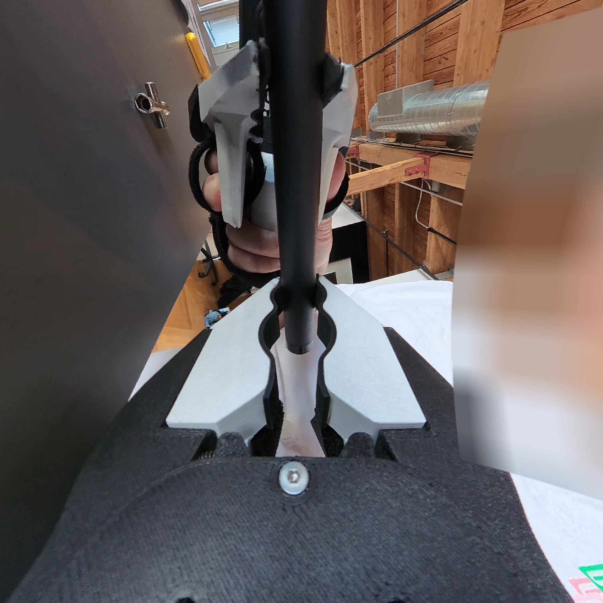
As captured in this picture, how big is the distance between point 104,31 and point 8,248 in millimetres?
167

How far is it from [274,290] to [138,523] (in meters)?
0.088

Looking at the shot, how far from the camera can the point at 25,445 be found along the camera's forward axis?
60mm

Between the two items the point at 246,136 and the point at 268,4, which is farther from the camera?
the point at 246,136

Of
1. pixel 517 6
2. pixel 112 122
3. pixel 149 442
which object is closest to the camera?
pixel 149 442

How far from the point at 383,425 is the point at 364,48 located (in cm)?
570.6

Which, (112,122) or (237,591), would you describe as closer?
(237,591)

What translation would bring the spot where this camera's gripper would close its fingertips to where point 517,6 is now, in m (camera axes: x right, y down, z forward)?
(1.738, -2.363, 1.886)

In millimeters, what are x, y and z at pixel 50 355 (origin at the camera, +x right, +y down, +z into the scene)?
(-71, 15, 71)

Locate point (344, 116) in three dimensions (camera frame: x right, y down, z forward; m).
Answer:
(0.016, -0.066, 0.090)

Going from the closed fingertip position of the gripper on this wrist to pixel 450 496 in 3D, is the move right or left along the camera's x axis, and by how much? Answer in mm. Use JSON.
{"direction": "right", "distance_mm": 30}

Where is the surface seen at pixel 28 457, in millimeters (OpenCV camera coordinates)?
(-65, 37, 60)

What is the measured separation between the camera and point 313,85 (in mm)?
72

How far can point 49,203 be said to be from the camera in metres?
0.083

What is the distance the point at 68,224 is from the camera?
88mm

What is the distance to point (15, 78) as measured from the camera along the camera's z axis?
83 mm

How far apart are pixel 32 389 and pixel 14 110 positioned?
0.087 m

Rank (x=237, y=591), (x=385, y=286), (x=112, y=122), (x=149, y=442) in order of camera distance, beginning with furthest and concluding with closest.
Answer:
(x=385, y=286) > (x=112, y=122) > (x=149, y=442) > (x=237, y=591)

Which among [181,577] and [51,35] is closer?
[181,577]

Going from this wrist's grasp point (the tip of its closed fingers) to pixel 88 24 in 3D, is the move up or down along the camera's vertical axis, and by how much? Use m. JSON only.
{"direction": "up", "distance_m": 0.132}

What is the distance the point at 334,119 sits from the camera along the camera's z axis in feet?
0.302

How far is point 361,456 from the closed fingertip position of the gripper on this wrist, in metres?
0.109

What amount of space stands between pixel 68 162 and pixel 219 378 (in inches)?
3.95

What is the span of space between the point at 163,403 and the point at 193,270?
3.298 meters

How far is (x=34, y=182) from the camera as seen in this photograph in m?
0.080

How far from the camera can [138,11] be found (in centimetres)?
21.6

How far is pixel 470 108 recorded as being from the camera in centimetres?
191.2
